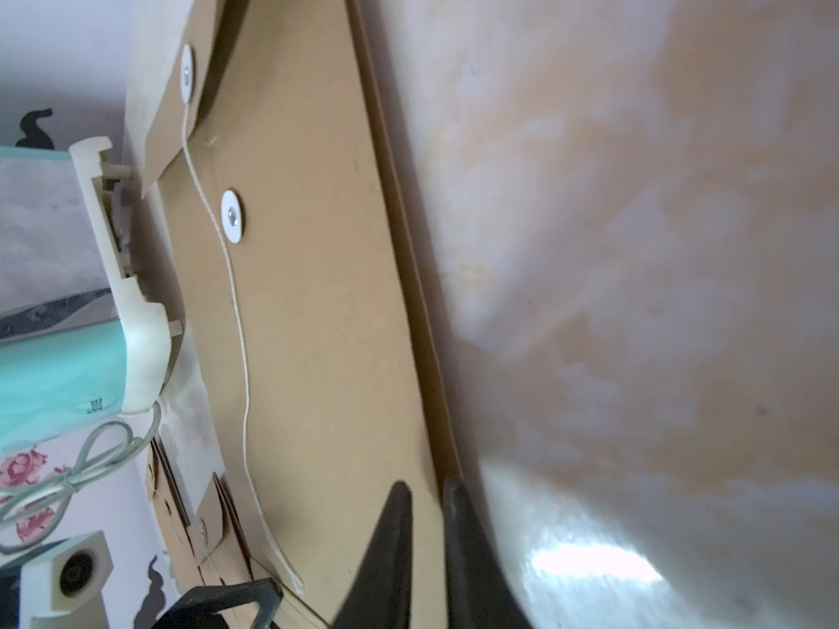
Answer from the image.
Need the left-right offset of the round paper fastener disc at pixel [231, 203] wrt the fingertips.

Measured left/right from the fingertips, the round paper fastener disc at pixel [231, 203] sits 93 mm left.

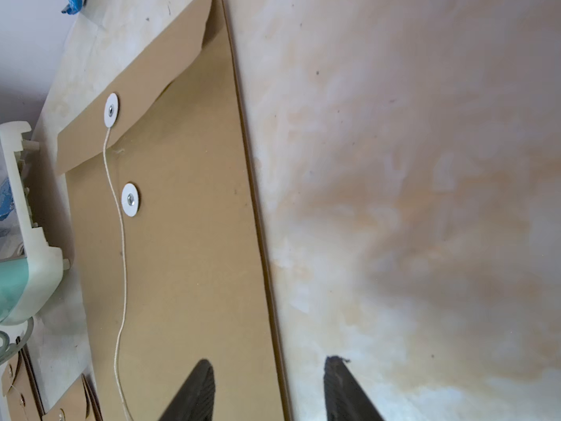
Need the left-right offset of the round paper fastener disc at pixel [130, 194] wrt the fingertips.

Measured left/right from the fingertips, the round paper fastener disc at pixel [130, 194] sits 109 mm left.

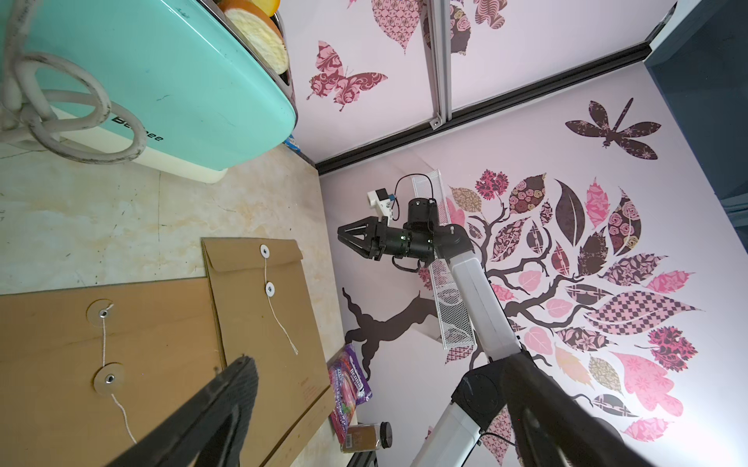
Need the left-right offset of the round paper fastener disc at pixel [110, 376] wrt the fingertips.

Measured left/right from the fingertips, the round paper fastener disc at pixel [110, 376] sits 241 mm left.

